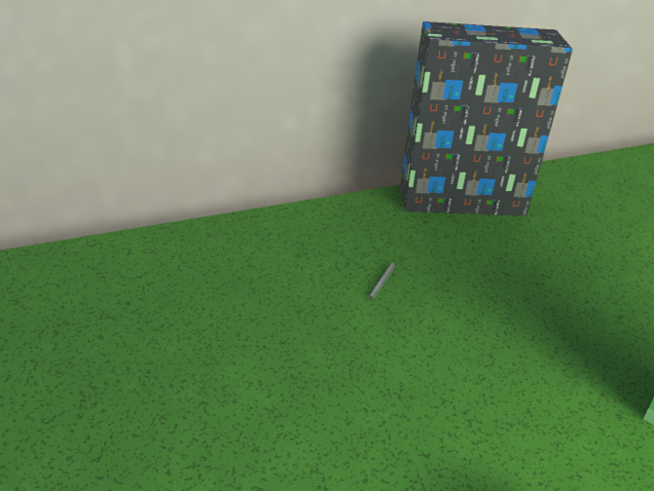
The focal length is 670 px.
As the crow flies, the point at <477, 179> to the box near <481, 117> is eight centimetres.
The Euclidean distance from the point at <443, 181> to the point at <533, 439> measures thirty-four centimetres.
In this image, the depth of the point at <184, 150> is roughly eighty-two centimetres.
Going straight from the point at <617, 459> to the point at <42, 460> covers forty-six centimetres.
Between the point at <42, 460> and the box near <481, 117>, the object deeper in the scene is the box near <481, 117>.
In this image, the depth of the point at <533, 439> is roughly fifty-six centimetres.
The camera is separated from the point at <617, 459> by fifty-five centimetres.
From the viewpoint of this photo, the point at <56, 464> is fifty-two centimetres away.
